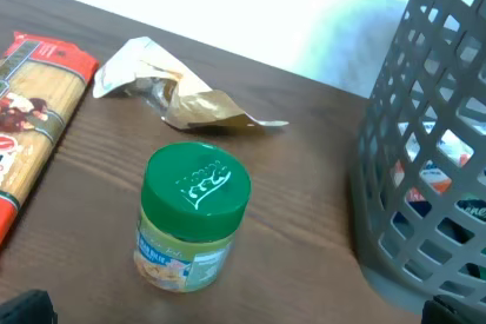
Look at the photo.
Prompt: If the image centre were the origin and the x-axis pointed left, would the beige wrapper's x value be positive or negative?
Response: Positive.

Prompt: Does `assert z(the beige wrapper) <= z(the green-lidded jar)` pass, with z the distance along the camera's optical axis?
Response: No.

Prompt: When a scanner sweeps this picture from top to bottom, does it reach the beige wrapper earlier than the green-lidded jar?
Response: Yes.

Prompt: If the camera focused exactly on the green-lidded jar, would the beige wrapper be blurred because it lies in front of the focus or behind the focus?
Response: Behind the focus.

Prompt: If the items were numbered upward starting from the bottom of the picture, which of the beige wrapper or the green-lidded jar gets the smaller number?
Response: The green-lidded jar.

